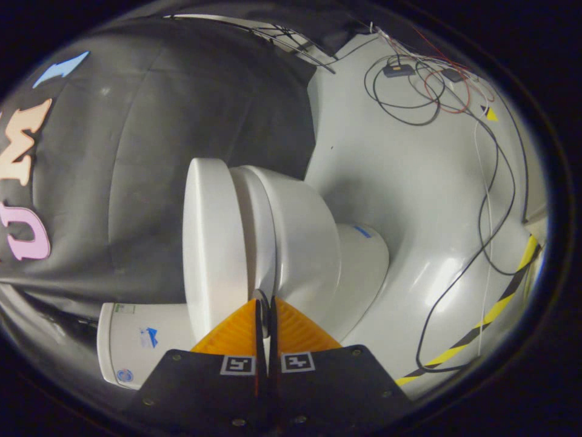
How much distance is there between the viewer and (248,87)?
1.665 feet

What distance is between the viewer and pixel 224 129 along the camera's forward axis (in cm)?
53.3

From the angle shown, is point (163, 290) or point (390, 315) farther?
point (163, 290)

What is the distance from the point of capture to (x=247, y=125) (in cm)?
56.7

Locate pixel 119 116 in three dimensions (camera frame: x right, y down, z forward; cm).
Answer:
(-47.6, -35.8, 33.1)

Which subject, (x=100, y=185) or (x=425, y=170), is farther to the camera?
(x=100, y=185)

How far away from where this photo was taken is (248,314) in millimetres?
108

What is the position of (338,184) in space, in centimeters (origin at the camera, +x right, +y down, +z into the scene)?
(14.6, -11.7, 58.6)

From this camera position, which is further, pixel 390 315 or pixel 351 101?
pixel 351 101

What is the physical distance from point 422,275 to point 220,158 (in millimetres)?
647

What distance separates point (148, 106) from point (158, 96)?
46mm

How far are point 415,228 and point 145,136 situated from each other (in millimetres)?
741

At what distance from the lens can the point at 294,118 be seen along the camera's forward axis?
650 millimetres

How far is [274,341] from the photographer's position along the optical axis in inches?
3.24

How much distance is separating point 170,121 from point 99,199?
37.0 centimetres

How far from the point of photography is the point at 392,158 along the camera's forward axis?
43.5 cm

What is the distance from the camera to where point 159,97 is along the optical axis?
37.2cm
